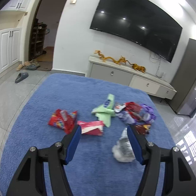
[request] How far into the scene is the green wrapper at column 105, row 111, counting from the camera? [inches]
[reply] 11.1 in
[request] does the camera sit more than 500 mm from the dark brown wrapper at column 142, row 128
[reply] nope
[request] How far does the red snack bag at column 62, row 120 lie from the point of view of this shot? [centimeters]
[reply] 18.9 cm
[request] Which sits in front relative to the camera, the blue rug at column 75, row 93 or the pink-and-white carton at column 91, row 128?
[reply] the pink-and-white carton
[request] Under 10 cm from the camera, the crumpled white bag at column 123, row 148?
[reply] nope
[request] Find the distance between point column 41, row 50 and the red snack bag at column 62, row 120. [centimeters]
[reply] 323.2 cm
